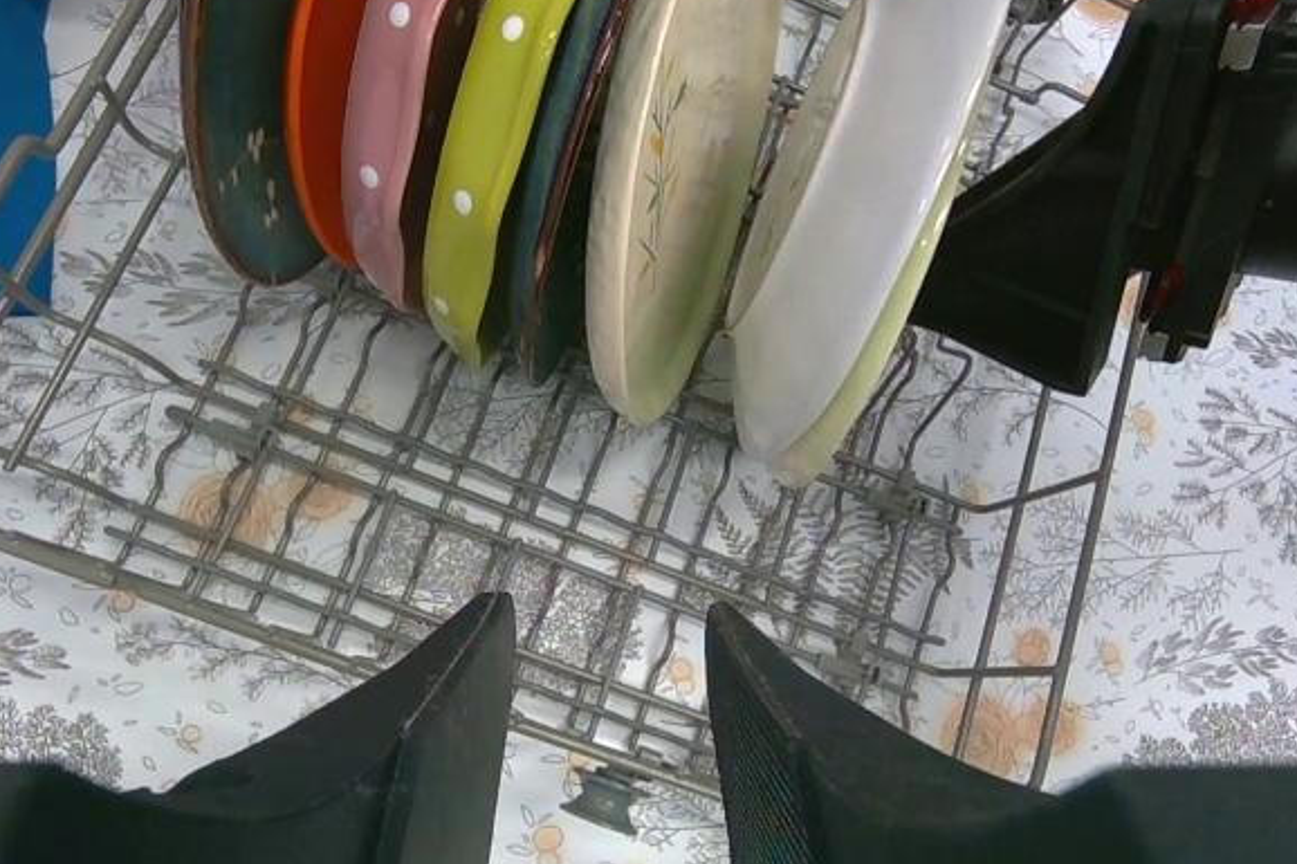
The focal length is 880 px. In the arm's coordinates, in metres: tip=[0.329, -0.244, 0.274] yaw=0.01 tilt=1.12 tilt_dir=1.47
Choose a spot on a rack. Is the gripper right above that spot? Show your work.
Rack: pixel (310, 483)
Spot straight below the gripper: (479, 680)
Gap right in the image ≈ -0.078 m
Gap up in the image ≈ 0.083 m
Image right, in the arm's axes = (cos(yaw), sin(yaw)) = (cos(0.01), sin(0.01)) = (1.000, 0.010)
Image up, in the arm's axes = (-sin(yaw), cos(yaw)) = (-0.010, 1.000)
Move = gap right × image right + gap up × image up = -0.078 × (1.000, 0.010) + 0.083 × (-0.010, 1.000) = (-0.079, 0.082) m
New position = tip + move = (0.329, -0.244) + (-0.079, 0.082) = (0.250, -0.162) m
Length of the move = √((-0.079)² + 0.082²) = 0.114 m
Lined up (within 0.02 m)? 0.114 ≥ 0.02, so no
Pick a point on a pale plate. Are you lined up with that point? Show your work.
Pale plate: pixel (685, 113)
Spot straight below the gripper: (479, 680)
Gap right in the image ≈ 0.052 m
Gap up in the image ≈ 0.191 m
Image right, in the arm's axes = (cos(yaw), sin(yaw)) = (cos(0.01), sin(0.01)) = (1.000, 0.010)
Image up, in the arm's axes = (-sin(yaw), cos(yaw)) = (-0.010, 1.000)
Move = gap right × image right + gap up × image up = 0.052 × (1.000, 0.010) + 0.191 × (-0.010, 1.000) = (0.050, 0.192) m
New position = tip + move = (0.329, -0.244) + (0.050, 0.192) = (0.379, -0.052) m
Length of the move = √(0.050² + 0.192²) = 0.198 m
Lined up (within 0.02 m)? 0.198 ≥ 0.02, so no
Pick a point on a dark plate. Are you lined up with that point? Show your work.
Dark plate: pixel (236, 12)
Spot straight below the gripper: (479, 680)
Gap right in the image ≈ -0.092 m
Gap up in the image ≈ 0.180 m
Image right, in the arm's axes = (cos(yaw), sin(yaw)) = (cos(0.01), sin(0.01)) = (1.000, 0.010)
Image up, in the arm's axes = (-sin(yaw), cos(yaw)) = (-0.010, 1.000)
Move = gap right × image right + gap up × image up = -0.092 × (1.000, 0.010) + 0.180 × (-0.010, 1.000) = (-0.094, 0.179) m
New position = tip + move = (0.329, -0.244) + (-0.094, 0.179) = (0.235, -0.065) m
Length of the move = √((-0.094)² + 0.179²) = 0.202 m
Lined up (within 0.02 m)? 0.202 ≥ 0.02, so no
